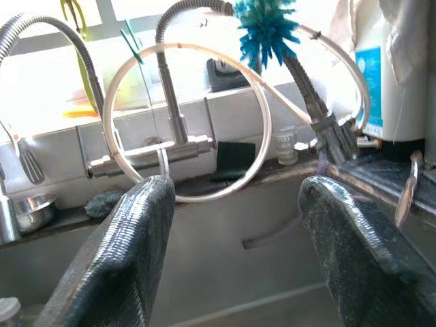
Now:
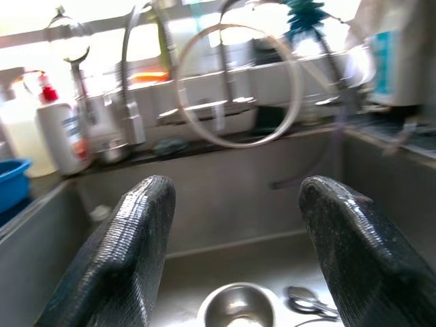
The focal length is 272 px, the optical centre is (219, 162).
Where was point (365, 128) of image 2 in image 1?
[358, 170]
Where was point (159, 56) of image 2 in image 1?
[83, 88]
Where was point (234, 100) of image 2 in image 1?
[188, 139]
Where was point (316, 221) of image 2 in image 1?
on the gripper
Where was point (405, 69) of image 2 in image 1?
[400, 95]
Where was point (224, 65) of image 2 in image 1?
[171, 95]
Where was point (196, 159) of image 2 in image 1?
hidden
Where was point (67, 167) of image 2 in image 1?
out of view
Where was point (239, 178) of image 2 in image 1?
[201, 239]
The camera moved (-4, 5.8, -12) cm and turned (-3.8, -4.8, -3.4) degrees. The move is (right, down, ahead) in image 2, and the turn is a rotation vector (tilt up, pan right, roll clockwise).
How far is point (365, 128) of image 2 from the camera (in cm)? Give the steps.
In image 1: (358, 170)
Lens distortion: small
Without the rotation = (358, 170) rotated by (3.8, 4.8, 3.4) degrees = (388, 161)
Parallax in y = 161 - 128 = 33 px
Pixels from centre = 161 - 162 = -1 px
Depth = (focal length × move down - pixels from centre × move ahead) / parallax = (272 × 5.8 - (-1) × (-12)) / 33 = (1577.6 - 12) / 33 = 1565.6 / 33 = 47.4 cm
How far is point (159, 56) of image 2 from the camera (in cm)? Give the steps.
In image 1: (83, 88)
Lens distortion: small
Without the rotation = (83, 88) rotated by (3.8, 4.8, 3.4) degrees = (113, 64)
Parallax in x = 113 - 159 = -46 px
Pixels from centre = 113 - 219 = -106 px
Depth = (focal length × move right - pixels from centre × move ahead) / parallax = (272 × (-4) - (-106) × (-12)) / (-46) = (-1088 - 1272) / (-46) = -2360 / (-46) = 51.3 cm
